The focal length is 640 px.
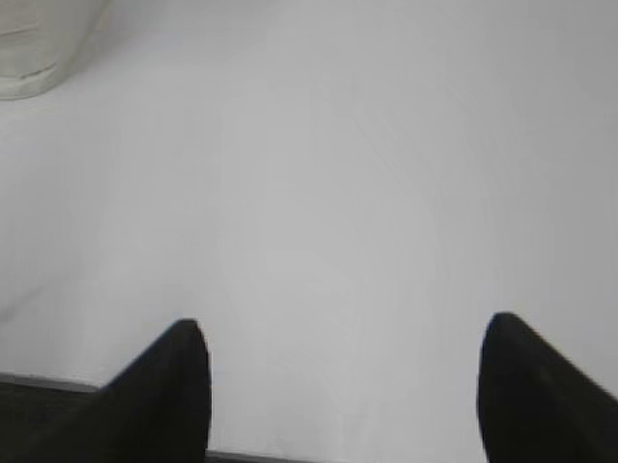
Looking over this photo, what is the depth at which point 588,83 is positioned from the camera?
0.42 m

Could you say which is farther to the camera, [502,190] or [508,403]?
[502,190]

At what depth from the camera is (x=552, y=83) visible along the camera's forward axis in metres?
0.42

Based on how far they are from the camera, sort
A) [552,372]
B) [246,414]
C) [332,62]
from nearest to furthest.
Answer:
[552,372] < [246,414] < [332,62]

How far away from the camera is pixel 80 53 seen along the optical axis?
0.45 m

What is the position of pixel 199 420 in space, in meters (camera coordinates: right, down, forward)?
(-0.019, 0.032, 0.111)

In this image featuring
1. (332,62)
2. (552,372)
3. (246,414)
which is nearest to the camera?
(552,372)

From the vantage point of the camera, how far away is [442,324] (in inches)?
12.96

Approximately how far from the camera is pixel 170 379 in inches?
3.80

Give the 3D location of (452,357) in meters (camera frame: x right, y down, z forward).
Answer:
(0.072, 0.063, 0.319)

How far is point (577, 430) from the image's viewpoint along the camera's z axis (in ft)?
0.26

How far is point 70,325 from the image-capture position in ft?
1.12

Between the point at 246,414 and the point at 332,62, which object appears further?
the point at 332,62

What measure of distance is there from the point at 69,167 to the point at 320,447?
0.23m

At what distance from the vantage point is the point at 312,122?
0.41 meters

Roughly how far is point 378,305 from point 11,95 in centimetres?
26.7

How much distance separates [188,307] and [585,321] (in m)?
0.21

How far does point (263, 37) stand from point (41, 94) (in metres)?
0.15

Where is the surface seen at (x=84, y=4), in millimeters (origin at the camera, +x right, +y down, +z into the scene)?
(-139, -141, 416)

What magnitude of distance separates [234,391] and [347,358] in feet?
0.19

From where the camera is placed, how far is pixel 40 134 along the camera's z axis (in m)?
0.41

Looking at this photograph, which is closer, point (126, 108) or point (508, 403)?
point (508, 403)

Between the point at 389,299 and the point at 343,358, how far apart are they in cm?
4.1
